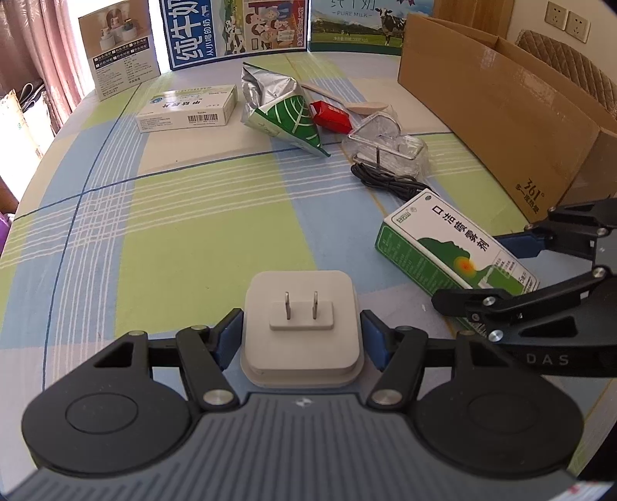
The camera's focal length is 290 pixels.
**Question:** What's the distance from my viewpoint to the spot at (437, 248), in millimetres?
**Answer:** 167 mm.

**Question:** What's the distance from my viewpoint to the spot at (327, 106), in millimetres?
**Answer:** 285 mm.

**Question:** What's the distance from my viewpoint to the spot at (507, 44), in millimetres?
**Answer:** 317 mm.

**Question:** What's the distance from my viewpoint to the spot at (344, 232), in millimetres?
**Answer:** 215 mm.

